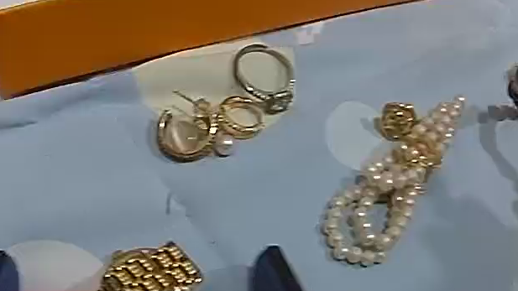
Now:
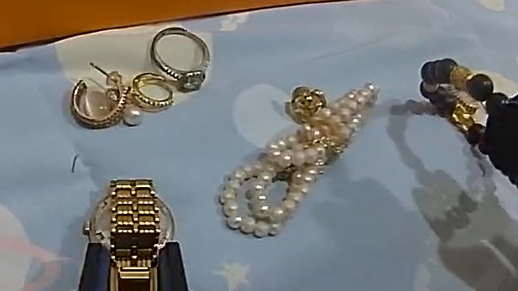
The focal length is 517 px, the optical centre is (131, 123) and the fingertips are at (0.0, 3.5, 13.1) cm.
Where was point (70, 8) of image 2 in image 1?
[143, 31]
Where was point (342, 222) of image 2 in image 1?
[444, 243]
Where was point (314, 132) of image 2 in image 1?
[412, 152]
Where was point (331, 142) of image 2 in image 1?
[429, 161]
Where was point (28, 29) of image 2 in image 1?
[100, 57]
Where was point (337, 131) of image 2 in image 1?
[434, 148]
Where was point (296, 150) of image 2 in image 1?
[395, 172]
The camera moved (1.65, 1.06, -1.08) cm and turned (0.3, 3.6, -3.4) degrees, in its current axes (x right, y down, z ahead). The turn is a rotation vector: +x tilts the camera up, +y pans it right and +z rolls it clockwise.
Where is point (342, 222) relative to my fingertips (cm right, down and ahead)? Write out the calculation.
Same point in image 1: (444, 243)
Lens distortion: too large to triangulate
Estimated depth ≈ 14.2 cm
Right of the camera ≈ 6.2 cm
Down from the camera ≈ 2.9 cm
From the fingertips = (right, down, depth) − fingertips = (6.2, 2.9, 14.2) − (0.0, 3.5, 13.1) = (6.2, -0.6, 1.1) cm
If I closed now, would that point be between the fingertips? no
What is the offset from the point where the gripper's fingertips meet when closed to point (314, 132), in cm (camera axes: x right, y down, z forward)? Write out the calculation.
Same point in image 1: (412, 152)
Lens distortion: too large to triangulate
Estimated depth ≈ 14.8 cm
Right of the camera ≈ 5.5 cm
Down from the camera ≈ 0.3 cm
From the fingertips = (right, down, depth) − fingertips = (5.5, 0.3, 14.8) − (0.0, 3.5, 13.1) = (5.5, -3.2, 1.7) cm
If I closed now, would that point be between the fingertips? no
